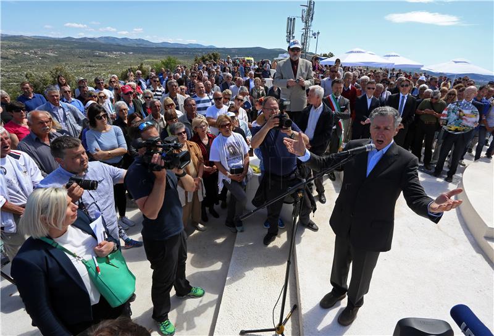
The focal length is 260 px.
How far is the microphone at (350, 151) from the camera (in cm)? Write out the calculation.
Edges: (330, 156), (373, 144)
Actual span across the view: about 32.2 cm
Span in pixels = sqrt((373 - 330)^2 + (156 - 144)^2) = 45 px
Distance from the camera = focal length * actual span / span in pixels = 260 * 32.2 / 45 = 186.0 cm
